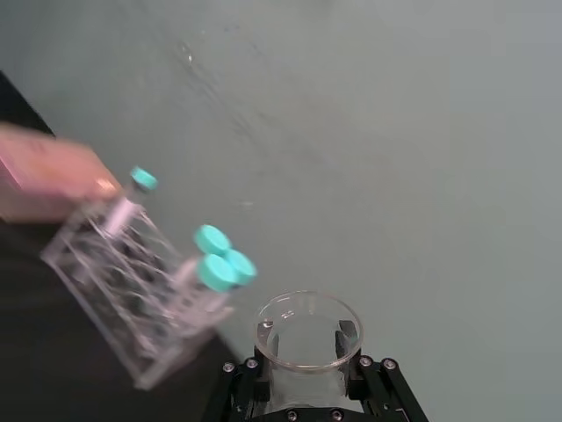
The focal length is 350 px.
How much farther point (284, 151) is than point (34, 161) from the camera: 13.8 inches.
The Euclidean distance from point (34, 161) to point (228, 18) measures 21.4 inches.
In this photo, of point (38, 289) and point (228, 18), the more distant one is point (228, 18).
